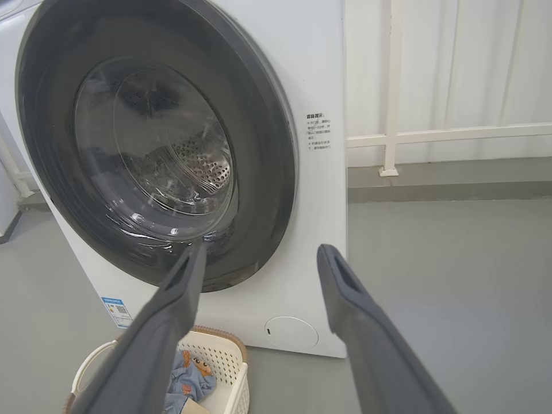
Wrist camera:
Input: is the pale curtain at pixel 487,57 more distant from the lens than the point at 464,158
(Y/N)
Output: N
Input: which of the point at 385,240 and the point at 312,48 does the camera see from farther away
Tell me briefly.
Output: The point at 385,240 is farther.
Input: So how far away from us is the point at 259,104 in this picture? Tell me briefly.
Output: The point at 259,104 sits about 31.7 cm away.
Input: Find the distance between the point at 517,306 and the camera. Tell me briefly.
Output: 65.9 cm or so.
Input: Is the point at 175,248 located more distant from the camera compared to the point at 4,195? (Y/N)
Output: N
